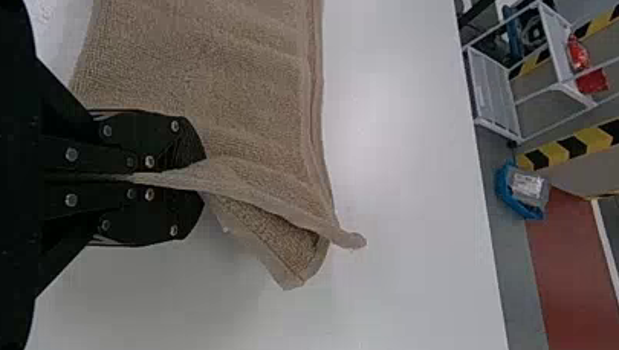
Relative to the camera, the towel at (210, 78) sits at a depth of 25 cm.
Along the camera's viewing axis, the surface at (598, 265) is 206 cm out.
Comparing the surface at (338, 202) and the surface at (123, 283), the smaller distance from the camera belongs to the surface at (123, 283).
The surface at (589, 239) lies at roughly 211 cm from the camera.
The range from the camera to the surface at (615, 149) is 164 cm.
